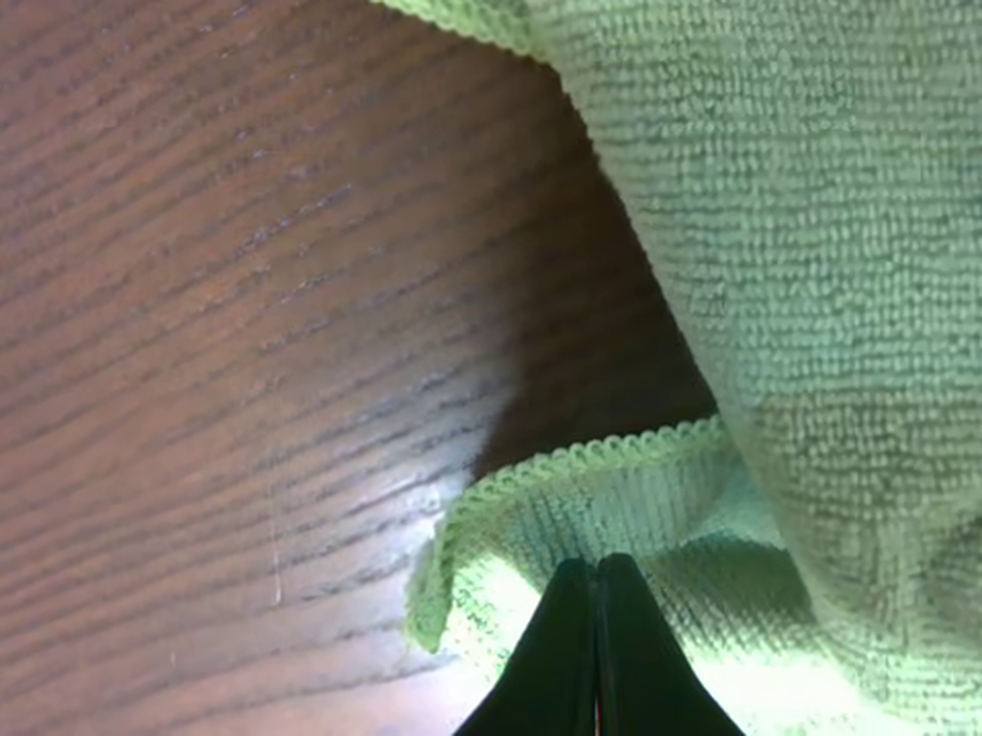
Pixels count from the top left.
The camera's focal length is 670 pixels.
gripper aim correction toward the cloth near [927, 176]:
right by 37 mm, up by 60 mm
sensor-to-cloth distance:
72 mm
